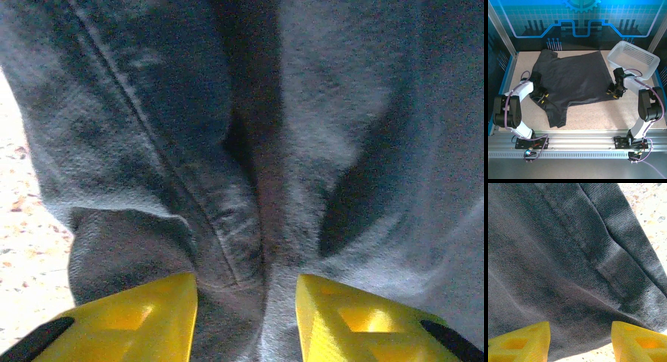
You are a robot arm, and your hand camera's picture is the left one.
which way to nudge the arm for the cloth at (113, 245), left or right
Left
